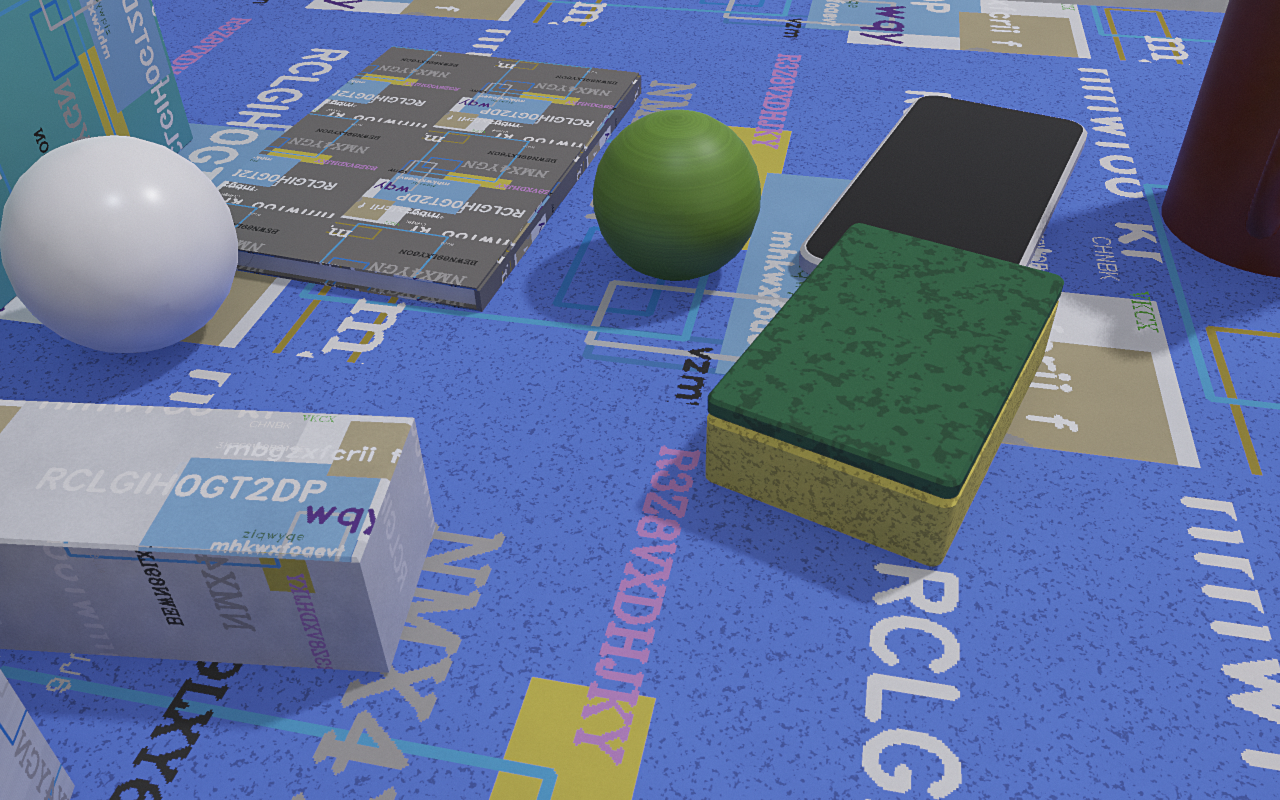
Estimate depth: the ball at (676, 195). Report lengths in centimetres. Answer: 33.8 centimeters
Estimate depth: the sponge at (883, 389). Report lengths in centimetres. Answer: 28.1 centimeters
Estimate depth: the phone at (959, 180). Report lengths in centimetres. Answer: 41.3 centimeters
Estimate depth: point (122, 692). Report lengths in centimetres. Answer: 24.9 centimeters
